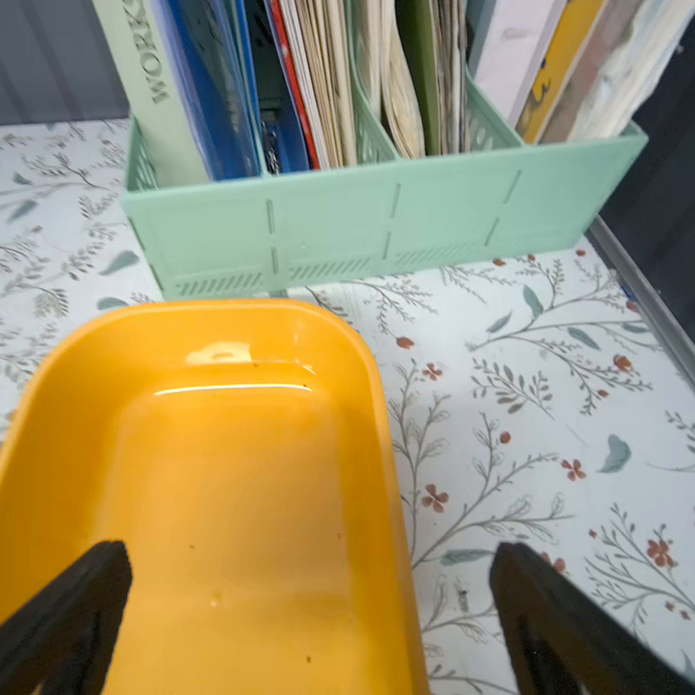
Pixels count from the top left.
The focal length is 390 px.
side offset from the fingertips to the book organizer located at (x=376, y=229) ... 4.1 cm right
the book organizer located at (x=376, y=229) vertical alignment error from the gripper axis, hand camera ... 3.2 cm up
gripper approach distance the book organizer located at (x=376, y=229) ... 21.0 cm
